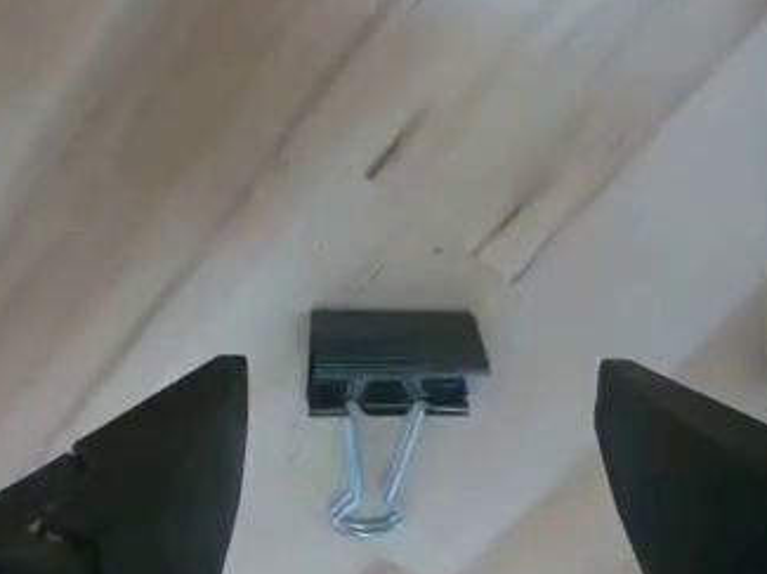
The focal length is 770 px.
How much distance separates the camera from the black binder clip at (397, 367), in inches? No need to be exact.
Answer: 6
